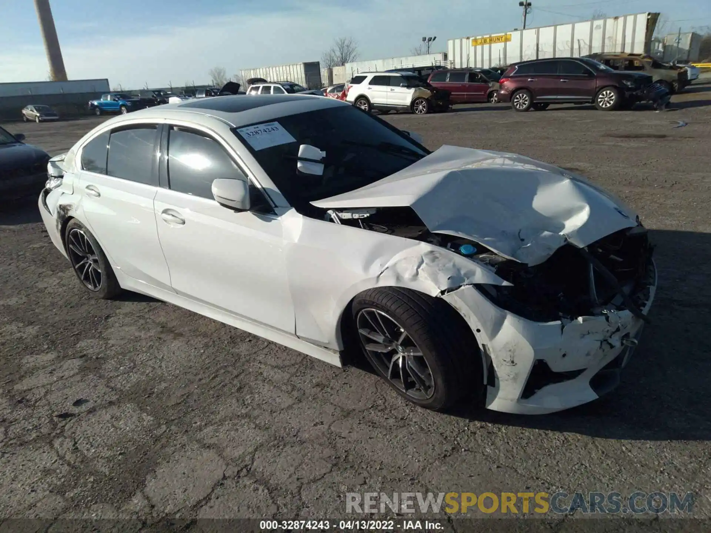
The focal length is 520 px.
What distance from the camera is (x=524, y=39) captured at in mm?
38781

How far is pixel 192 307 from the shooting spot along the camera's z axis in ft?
12.7

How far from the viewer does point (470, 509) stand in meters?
2.27

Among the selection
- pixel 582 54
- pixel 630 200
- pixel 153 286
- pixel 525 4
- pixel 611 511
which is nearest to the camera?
pixel 611 511

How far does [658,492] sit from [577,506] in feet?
1.20

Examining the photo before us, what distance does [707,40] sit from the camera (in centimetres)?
6606

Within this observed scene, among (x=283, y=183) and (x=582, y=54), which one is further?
(x=582, y=54)

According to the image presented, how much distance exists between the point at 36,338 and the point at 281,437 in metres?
2.58

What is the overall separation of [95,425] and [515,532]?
2362mm

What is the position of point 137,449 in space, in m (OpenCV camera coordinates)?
(-1.17, 0.99, 2.81)

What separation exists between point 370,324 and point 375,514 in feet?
3.17

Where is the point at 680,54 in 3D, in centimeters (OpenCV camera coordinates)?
(2708, -1770, 4344)

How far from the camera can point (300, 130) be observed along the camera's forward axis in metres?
3.70

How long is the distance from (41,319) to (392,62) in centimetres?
5357

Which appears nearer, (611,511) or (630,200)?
(611,511)

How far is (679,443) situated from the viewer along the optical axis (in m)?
2.49

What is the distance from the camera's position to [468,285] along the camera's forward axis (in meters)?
2.49

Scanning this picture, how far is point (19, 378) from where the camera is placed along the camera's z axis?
3623mm

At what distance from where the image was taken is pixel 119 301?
15.4 feet

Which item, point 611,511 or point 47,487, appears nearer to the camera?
point 611,511

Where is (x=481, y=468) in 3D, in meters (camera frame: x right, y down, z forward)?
(0.60, 0.95, 2.46)

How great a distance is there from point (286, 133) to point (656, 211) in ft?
14.7

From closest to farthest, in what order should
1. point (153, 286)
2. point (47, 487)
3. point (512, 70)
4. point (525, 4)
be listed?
point (47, 487) < point (153, 286) < point (512, 70) < point (525, 4)
